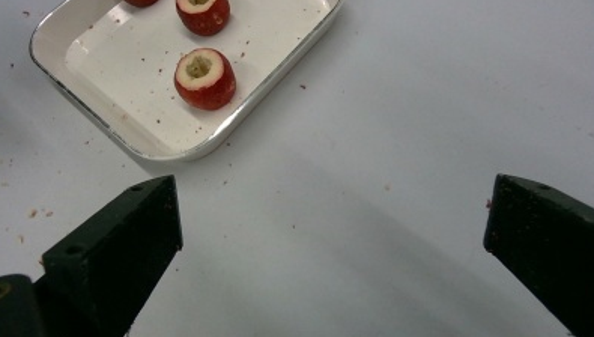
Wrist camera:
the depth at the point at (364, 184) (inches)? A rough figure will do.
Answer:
6in from the camera.
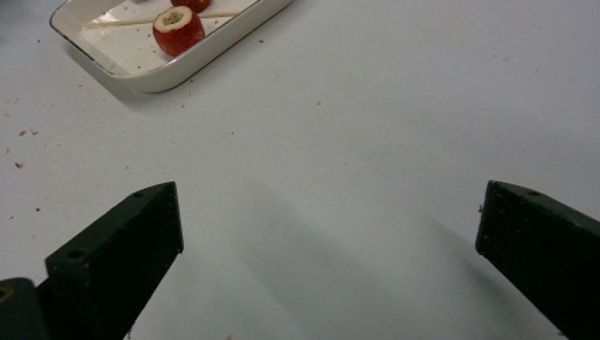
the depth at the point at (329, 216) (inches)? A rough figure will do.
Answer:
5in from the camera.
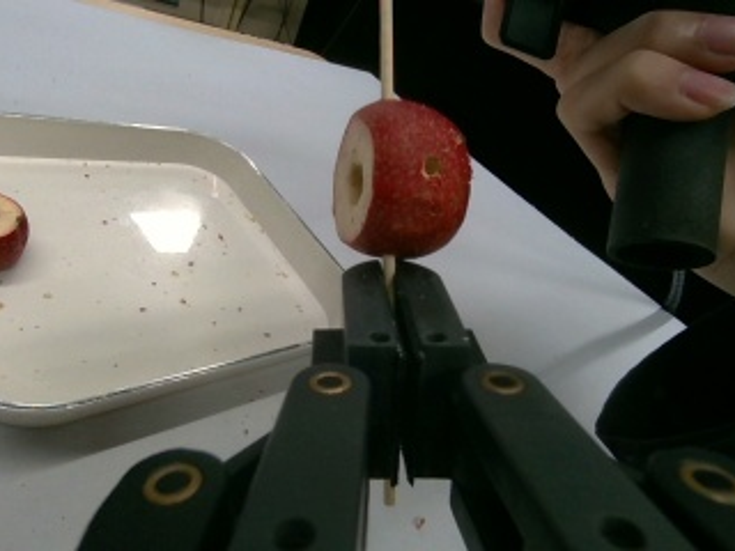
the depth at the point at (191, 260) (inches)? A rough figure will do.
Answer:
8in from the camera.
